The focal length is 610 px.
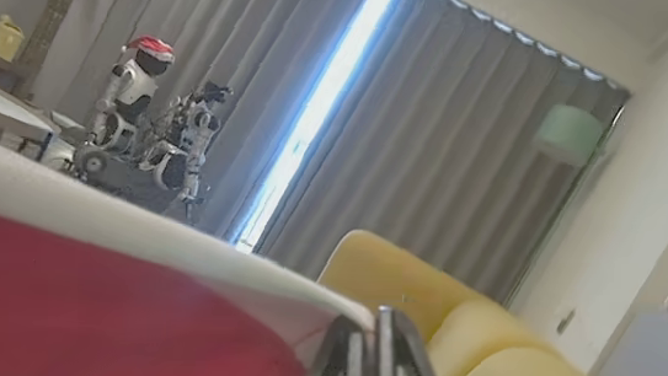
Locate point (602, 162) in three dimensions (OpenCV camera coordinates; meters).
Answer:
(1.391, -0.130, 3.133)

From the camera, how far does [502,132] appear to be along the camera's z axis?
3.618 metres

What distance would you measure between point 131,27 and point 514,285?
2.831m

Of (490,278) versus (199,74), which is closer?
(490,278)

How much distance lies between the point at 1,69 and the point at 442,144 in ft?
7.503

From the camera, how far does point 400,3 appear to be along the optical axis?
3820 millimetres

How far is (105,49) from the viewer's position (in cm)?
395.4

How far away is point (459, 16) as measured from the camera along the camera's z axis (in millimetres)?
3757

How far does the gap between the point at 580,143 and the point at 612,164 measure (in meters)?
0.211

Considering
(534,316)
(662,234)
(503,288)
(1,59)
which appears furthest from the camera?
(503,288)

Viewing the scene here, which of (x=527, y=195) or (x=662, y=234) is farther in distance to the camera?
(x=527, y=195)

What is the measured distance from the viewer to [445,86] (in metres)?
3.705

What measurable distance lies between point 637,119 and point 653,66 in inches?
23.82

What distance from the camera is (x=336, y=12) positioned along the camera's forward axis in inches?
151.97

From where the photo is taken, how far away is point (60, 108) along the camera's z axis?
3840mm

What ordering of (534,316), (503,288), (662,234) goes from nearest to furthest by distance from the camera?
(662,234) < (534,316) < (503,288)

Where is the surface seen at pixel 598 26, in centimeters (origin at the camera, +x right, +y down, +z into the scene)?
(153.0, -92.7, 360.2)

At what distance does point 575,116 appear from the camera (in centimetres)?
303.6

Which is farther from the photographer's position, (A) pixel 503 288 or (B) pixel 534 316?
(A) pixel 503 288

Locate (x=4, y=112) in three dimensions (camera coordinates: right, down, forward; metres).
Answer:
(-1.037, -0.231, 2.008)

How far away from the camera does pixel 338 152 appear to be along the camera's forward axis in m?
3.744

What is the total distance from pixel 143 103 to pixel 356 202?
136.5 cm

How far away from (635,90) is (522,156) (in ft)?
2.381
